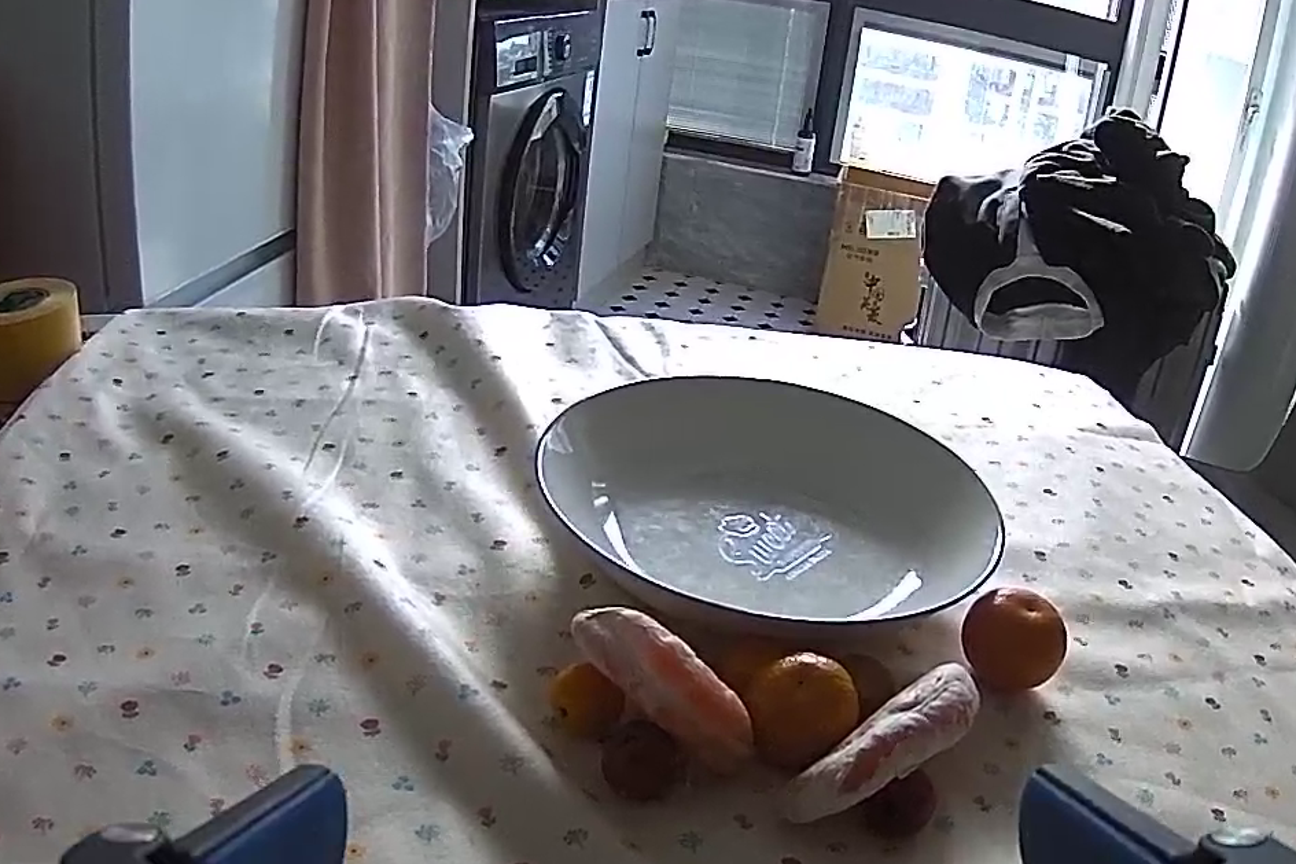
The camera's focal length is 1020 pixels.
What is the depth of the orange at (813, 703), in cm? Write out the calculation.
Physical size ≈ 3.9 cm
Edge pixels: (749, 724), (859, 689)
Size in the image = √((859 - 749)² + (724 - 689)²) = 115 px
Depth = focal length × physical size / size in the image = 1020 × 3.9 / 115 = 34.6 cm
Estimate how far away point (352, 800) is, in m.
0.31
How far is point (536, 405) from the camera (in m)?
0.55
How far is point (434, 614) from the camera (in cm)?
39.2
